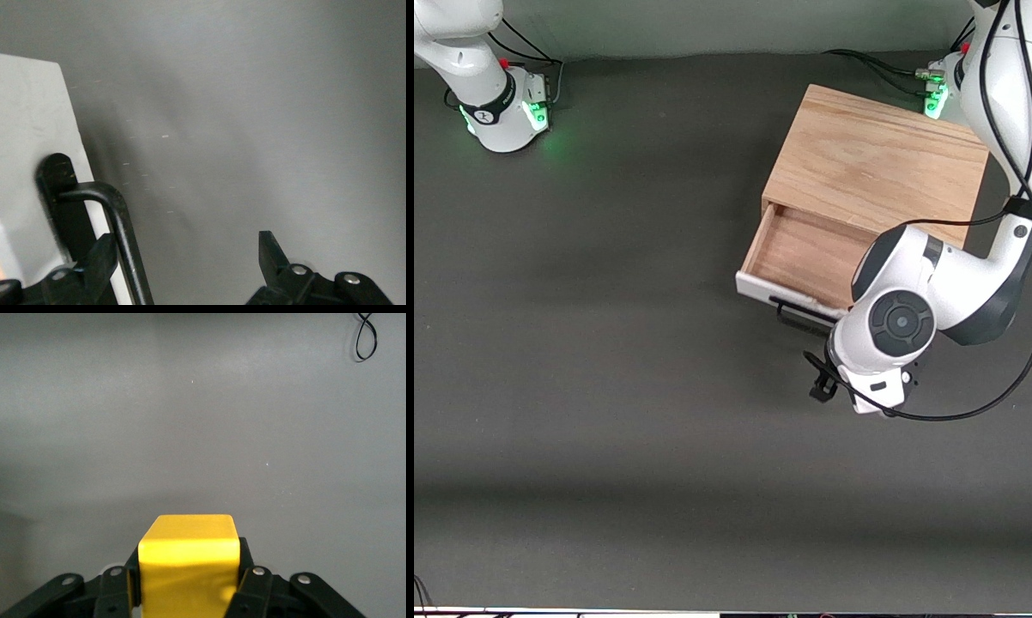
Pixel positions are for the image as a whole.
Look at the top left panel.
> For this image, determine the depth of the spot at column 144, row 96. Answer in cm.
26.4 cm
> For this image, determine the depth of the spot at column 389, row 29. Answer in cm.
23.1 cm
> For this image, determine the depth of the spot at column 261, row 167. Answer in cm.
27.6 cm
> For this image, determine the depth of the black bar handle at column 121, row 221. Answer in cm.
13.6 cm
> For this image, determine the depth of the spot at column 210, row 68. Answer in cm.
25.2 cm
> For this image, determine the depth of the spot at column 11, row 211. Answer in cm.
11.8 cm
